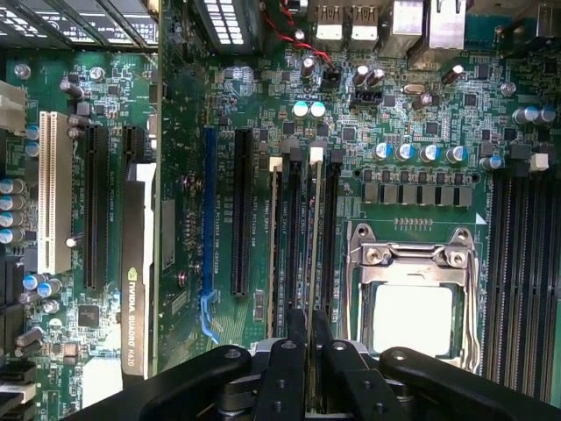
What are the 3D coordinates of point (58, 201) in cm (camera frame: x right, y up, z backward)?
(-11.7, 0.7, -18.1)

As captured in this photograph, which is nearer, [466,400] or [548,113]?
[466,400]

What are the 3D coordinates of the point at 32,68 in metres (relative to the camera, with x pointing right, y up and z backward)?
(-0.138, 0.081, -0.191)

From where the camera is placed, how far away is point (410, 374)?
0.094 metres

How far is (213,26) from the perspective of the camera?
159 mm

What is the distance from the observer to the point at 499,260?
0.192 m

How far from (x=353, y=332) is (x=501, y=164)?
0.410 ft

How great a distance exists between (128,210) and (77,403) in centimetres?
14.7

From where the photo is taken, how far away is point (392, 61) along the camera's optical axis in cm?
18.9

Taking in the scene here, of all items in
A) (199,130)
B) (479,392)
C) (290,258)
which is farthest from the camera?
(290,258)

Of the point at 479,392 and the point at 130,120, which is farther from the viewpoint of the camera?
the point at 130,120

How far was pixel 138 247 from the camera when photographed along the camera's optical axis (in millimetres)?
125

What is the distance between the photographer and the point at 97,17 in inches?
6.23

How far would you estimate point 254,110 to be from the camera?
0.191 metres

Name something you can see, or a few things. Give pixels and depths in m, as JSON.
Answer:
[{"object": "graphics card", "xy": [132, 290], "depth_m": 0.125}, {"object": "motherboard", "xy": [421, 115], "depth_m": 0.191}, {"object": "empty processor socket", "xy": [412, 307], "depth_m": 0.188}]

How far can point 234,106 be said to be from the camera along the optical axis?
7.54 inches

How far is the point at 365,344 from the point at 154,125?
154mm

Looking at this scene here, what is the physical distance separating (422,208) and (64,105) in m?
0.208
